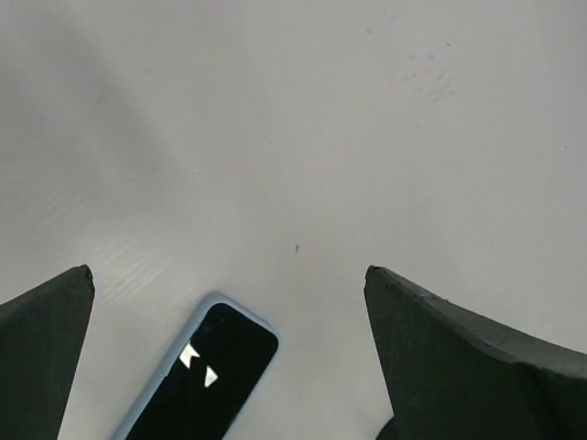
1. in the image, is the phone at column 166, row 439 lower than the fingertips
yes
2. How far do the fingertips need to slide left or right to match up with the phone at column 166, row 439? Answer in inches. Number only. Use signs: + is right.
-1.9
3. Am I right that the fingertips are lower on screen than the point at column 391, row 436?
no
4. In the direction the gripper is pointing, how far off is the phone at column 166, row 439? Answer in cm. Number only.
0.8
